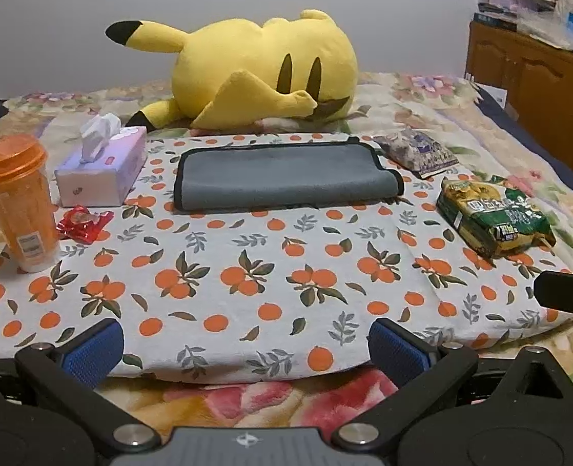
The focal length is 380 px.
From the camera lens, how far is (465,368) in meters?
0.08

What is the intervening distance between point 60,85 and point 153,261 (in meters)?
1.68

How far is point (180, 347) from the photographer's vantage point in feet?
0.95

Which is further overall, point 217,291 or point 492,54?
point 492,54

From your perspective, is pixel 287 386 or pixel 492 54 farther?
pixel 492 54

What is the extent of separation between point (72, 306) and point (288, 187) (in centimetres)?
28.6

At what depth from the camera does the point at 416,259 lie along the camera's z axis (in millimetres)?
400

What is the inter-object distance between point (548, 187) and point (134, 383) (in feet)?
2.53

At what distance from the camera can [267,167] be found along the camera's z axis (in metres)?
0.54

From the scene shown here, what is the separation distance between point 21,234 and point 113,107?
64.3 cm

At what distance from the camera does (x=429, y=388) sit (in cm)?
7.7

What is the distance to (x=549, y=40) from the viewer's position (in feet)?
3.82

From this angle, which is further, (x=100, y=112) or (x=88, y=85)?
(x=88, y=85)

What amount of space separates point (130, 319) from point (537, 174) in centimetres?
79.4

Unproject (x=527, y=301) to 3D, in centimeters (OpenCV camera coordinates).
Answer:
(26.2, 7.3, 34.9)

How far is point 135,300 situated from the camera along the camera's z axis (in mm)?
328

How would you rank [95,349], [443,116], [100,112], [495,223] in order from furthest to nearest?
[443,116] > [100,112] > [495,223] > [95,349]

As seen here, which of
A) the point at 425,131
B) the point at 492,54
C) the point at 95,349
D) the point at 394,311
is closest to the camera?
the point at 95,349

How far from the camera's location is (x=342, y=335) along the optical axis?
0.31 meters

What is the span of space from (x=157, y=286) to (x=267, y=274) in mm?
107

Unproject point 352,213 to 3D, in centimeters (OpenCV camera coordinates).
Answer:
(8.3, -2.4, 47.0)

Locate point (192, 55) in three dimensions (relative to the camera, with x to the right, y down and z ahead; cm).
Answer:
(-17.3, -34.2, 65.9)

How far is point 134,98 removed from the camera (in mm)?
897
